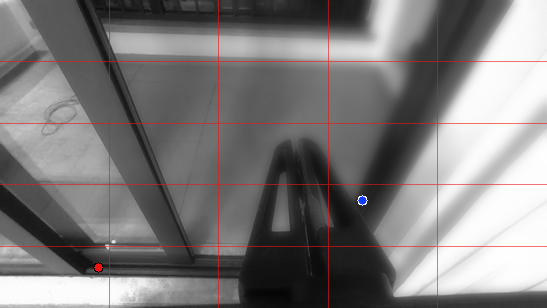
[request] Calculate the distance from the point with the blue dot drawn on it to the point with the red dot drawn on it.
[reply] 1196 mm
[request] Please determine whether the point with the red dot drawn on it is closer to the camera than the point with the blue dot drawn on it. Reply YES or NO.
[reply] NO
